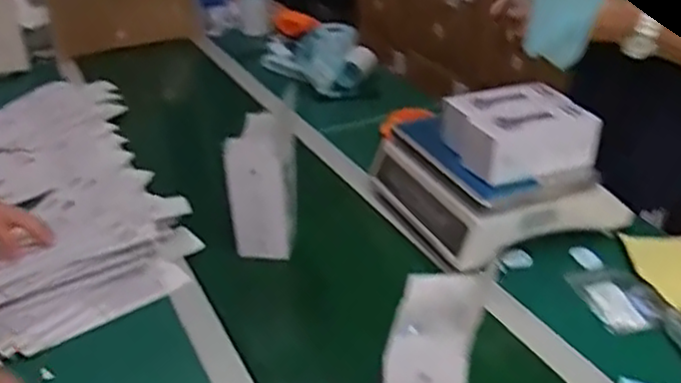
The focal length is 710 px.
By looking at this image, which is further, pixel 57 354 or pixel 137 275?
pixel 137 275

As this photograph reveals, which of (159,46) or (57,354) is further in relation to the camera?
(159,46)

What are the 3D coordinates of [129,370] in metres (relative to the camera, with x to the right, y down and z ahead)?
(-0.251, 0.213, 0.837)

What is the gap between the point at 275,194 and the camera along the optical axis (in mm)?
939

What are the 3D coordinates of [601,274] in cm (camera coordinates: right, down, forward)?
(34.5, 11.0, 93.2)

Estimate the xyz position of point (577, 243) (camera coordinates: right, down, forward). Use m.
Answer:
(0.324, 0.072, 0.964)

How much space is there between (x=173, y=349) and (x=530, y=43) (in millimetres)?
596

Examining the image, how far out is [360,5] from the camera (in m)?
2.446

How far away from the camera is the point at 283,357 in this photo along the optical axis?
105.6 centimetres

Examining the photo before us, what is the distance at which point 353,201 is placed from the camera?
1039 millimetres

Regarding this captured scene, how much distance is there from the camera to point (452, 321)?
23.46 inches

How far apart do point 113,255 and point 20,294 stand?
120mm

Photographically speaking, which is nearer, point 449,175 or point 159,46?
point 449,175

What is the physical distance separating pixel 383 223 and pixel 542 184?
0.239 metres

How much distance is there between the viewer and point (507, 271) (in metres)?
0.964

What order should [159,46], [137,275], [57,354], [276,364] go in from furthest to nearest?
[159,46], [276,364], [137,275], [57,354]

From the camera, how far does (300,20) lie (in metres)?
1.651

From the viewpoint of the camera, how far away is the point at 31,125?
1.291 m

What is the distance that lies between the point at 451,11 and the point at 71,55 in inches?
45.21

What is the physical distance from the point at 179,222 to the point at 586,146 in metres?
0.578

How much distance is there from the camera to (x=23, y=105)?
145.6 cm

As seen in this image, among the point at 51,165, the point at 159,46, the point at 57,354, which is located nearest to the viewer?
the point at 57,354

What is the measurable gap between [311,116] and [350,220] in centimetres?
50.7
